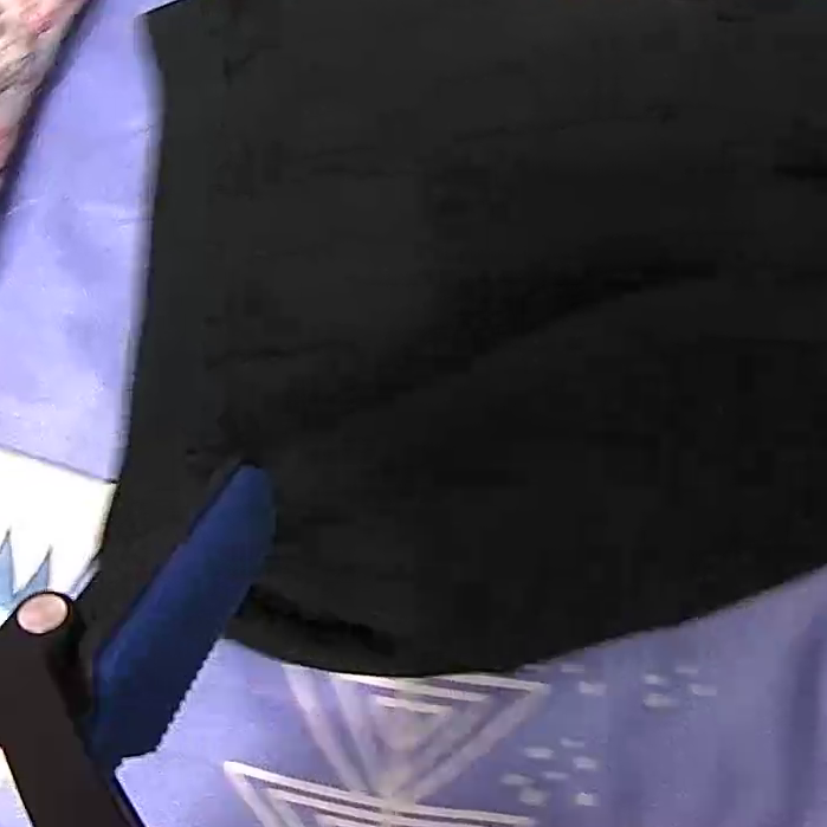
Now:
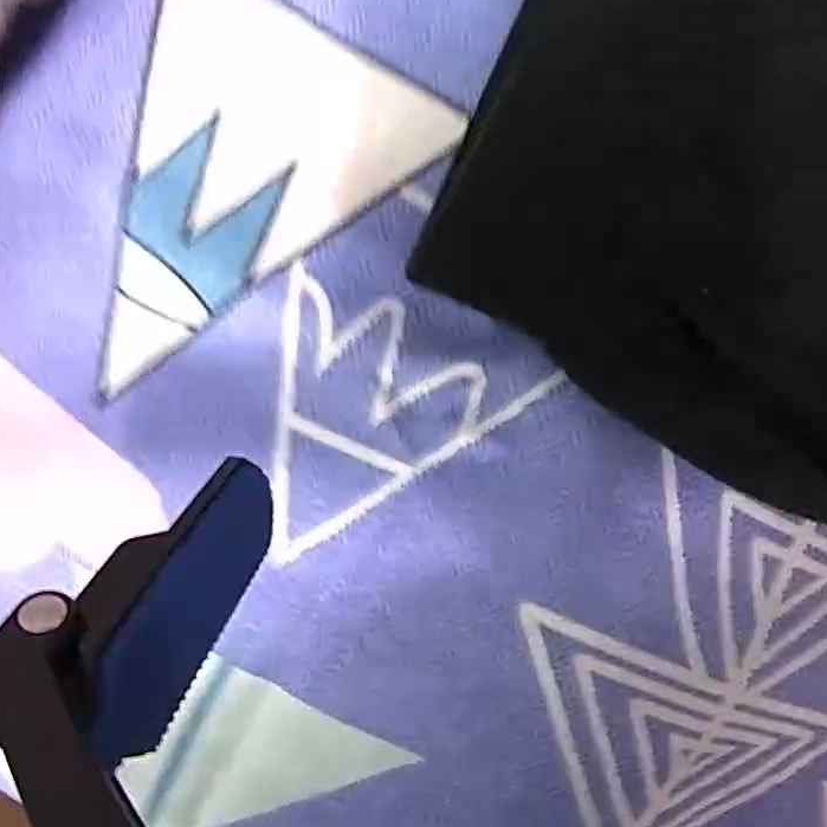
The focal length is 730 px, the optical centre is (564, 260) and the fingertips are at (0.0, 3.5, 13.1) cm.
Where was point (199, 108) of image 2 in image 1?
[0, 528]
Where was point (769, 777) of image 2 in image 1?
out of view
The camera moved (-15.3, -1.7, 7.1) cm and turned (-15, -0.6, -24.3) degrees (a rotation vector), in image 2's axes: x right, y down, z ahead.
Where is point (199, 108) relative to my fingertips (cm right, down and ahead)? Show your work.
Same point in image 1: (0, 528)
Lens distortion: too large to triangulate
Depth ~ 14.4 cm
Right of the camera ~ -8.1 cm
Down from the camera ~ -3.4 cm
Offset = (right, down, depth) - fingertips = (-8.1, -3.4, 14.4) - (0.0, 3.5, 13.1) = (-8.1, -6.9, 1.3) cm
Between the fingers? no
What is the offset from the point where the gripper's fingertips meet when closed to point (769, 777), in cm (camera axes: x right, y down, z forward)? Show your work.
Same point in image 1: out of view, so can't triangulate
Depth ~ 15.0 cm
Right of the camera ~ 5.4 cm
Down from the camera ~ 13.5 cm
Offset = (right, down, depth) - fingertips = (5.4, 13.5, 15.0) - (0.0, 3.5, 13.1) = (5.4, 10.0, 1.9) cm
Between the fingers? no
